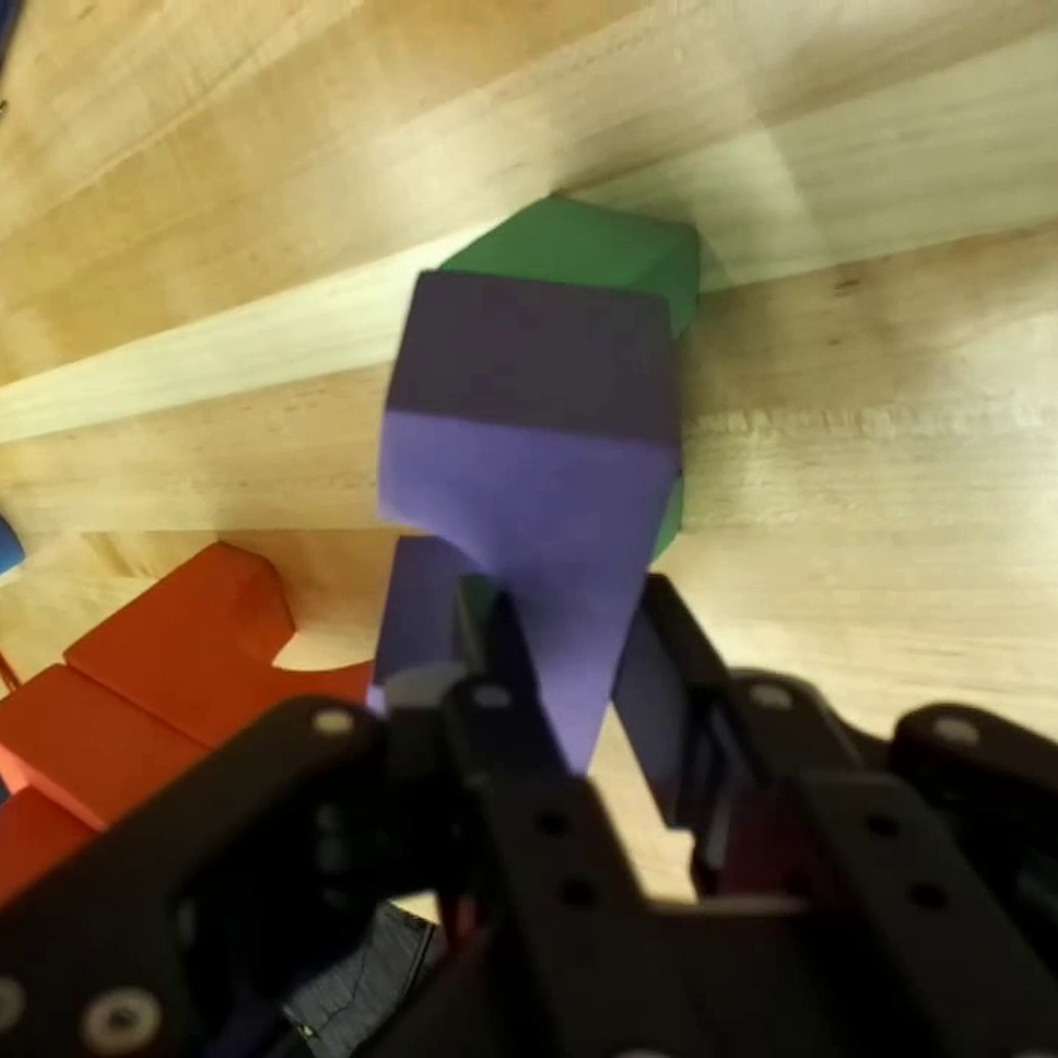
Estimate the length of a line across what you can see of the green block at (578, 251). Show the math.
Real size ≈ 4.1 cm
Endpoints: (494, 227), (700, 286)
Size in pixels = √((700 - 494)² + (286 - 227)²) = 214 px
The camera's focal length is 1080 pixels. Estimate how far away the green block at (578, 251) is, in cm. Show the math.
Distance = focal length · real size / size in pixels = 1080 · 4.1 / 214 = 20.7 cm
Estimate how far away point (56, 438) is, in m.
0.47
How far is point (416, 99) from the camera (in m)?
0.23
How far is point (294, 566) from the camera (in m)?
0.38
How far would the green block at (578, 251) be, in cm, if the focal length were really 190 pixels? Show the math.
Distance = focal length · real size / size in pixels = 190 · 4.1 / 214 = 3.6 cm
